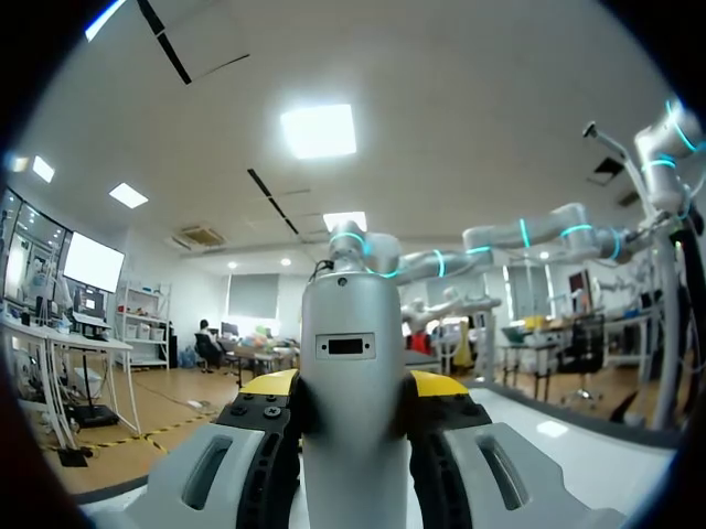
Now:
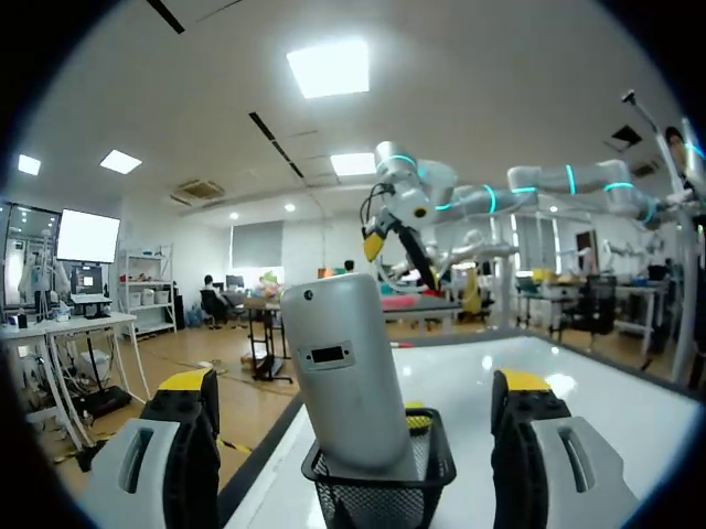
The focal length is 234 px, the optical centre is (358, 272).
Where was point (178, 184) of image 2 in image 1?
[180, 227]
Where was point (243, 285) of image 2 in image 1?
[237, 334]
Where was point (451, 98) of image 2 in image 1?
[434, 157]
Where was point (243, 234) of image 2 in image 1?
[239, 283]
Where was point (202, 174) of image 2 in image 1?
[203, 221]
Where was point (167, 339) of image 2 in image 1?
[158, 375]
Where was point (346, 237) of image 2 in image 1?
hidden
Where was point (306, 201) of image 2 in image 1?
[300, 256]
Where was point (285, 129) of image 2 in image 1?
[280, 186]
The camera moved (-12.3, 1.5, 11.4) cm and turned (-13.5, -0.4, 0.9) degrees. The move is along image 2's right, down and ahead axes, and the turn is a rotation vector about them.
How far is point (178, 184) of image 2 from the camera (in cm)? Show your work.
Match in image 1: (180, 227)
Lens distortion: too large to triangulate
Depth ≈ 284.6 cm
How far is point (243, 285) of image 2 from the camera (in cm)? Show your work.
Match in image 1: (237, 334)
Lens distortion: too large to triangulate
Depth ≈ 474.4 cm
